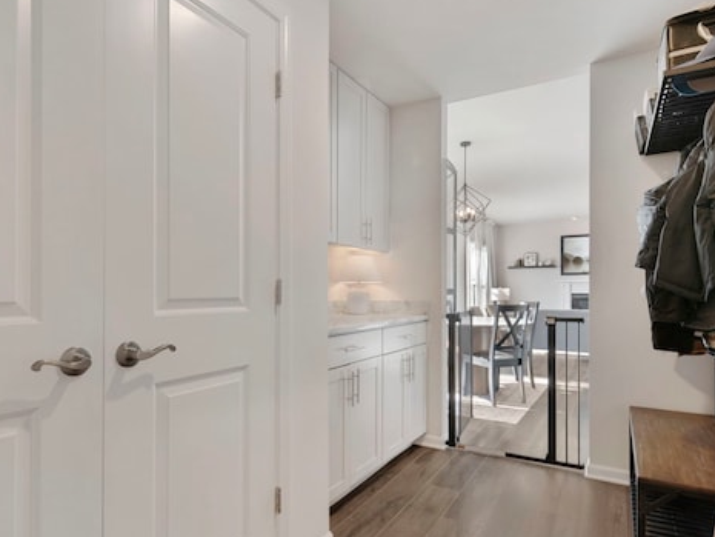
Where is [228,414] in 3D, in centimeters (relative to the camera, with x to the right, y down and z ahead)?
(-41, 46, 141)

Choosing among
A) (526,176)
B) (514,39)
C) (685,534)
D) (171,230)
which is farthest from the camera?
(526,176)

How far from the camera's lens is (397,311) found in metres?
3.26

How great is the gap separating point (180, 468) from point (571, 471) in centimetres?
240

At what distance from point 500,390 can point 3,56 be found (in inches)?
197

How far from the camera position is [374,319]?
279cm

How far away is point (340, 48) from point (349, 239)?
1100 millimetres

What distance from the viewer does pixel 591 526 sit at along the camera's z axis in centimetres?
209

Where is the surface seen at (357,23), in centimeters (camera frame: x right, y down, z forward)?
(0, -125, 236)

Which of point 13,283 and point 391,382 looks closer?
point 13,283

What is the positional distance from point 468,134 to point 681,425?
305 cm

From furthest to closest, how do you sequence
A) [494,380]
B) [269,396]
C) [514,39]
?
[494,380], [514,39], [269,396]

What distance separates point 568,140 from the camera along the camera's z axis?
14.9 ft

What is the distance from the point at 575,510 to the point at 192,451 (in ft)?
6.42

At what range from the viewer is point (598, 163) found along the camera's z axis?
105 inches

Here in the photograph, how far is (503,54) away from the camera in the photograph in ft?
8.63

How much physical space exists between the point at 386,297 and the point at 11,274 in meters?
2.58

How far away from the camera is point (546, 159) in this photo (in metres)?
5.16

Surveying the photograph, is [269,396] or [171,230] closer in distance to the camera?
[171,230]

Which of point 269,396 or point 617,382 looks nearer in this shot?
point 269,396

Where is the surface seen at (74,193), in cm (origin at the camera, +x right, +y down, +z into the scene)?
(-64, -17, 103)

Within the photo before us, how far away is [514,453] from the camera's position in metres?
3.01

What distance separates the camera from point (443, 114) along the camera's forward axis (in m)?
3.21
